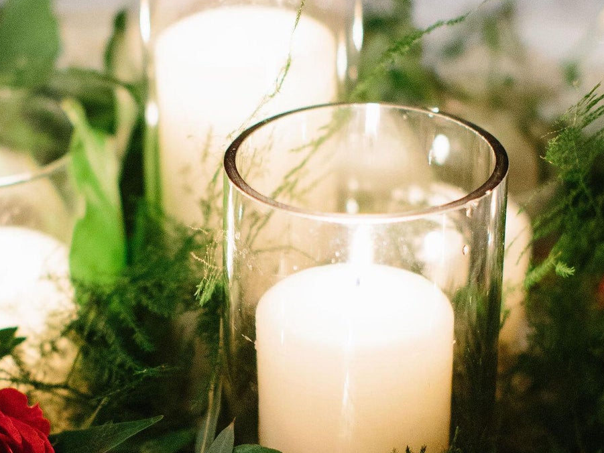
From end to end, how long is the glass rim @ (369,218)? 98 mm.
